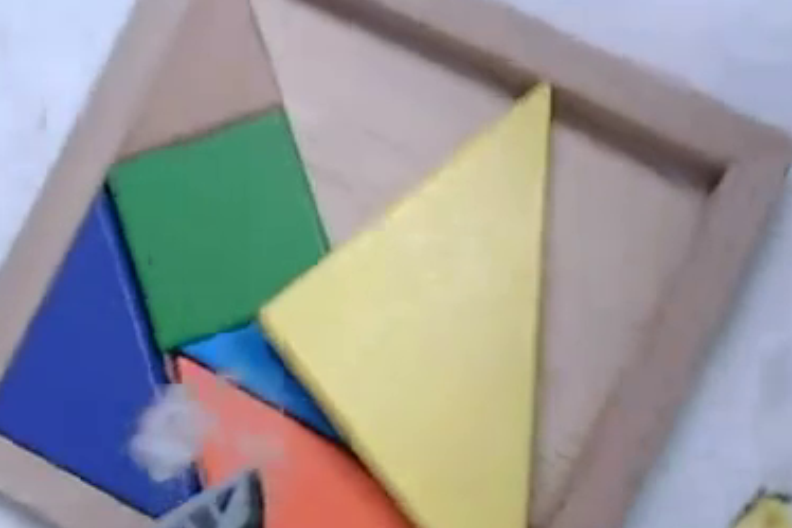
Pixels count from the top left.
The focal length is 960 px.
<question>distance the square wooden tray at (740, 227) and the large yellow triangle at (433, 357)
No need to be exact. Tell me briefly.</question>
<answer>About 5 centimeters apart.</answer>
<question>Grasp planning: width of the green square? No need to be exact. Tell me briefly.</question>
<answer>3 centimeters</answer>
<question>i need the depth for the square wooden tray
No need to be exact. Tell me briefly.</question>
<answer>Approximately 16 centimeters.</answer>
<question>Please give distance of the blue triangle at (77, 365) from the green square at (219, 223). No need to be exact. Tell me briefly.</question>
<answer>Approximately 3 centimeters.</answer>
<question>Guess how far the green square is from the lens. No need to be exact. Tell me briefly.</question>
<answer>Approximately 16 centimeters.</answer>
